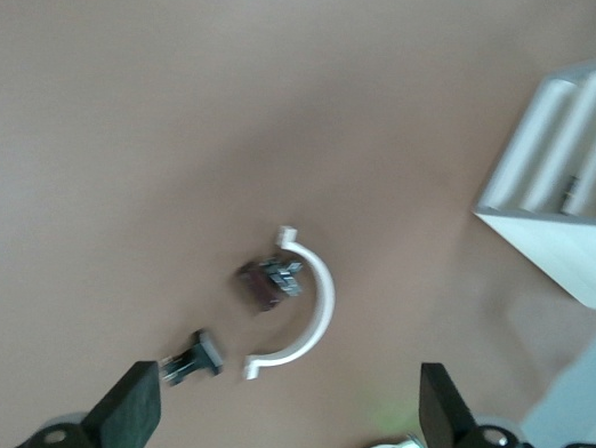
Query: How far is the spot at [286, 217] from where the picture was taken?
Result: The camera is 22.8 inches from the spot at [286, 217].
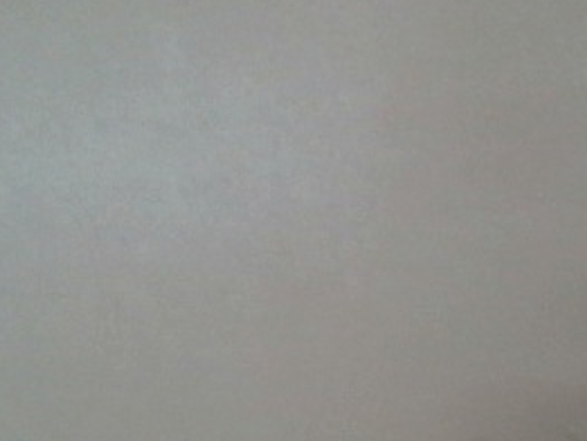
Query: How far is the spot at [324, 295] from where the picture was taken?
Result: The camera is 24.7 inches from the spot at [324, 295].
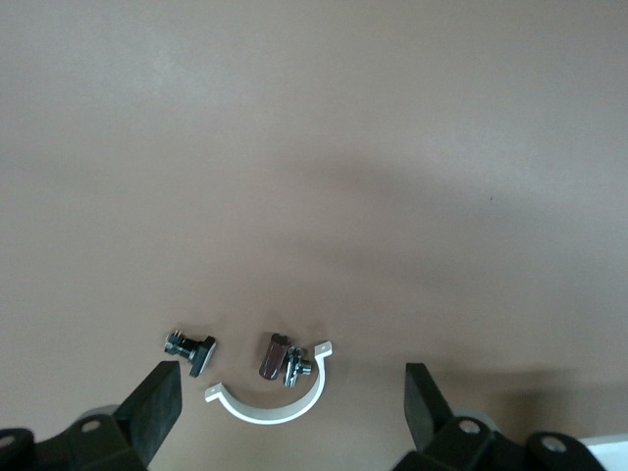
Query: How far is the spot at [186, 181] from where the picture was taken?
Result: The camera is 18.8 inches from the spot at [186, 181].
